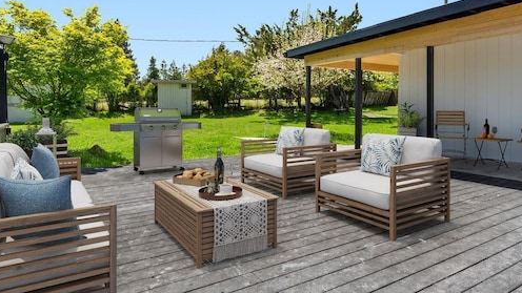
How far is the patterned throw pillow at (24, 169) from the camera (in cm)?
229.7
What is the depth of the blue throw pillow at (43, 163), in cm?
283.8
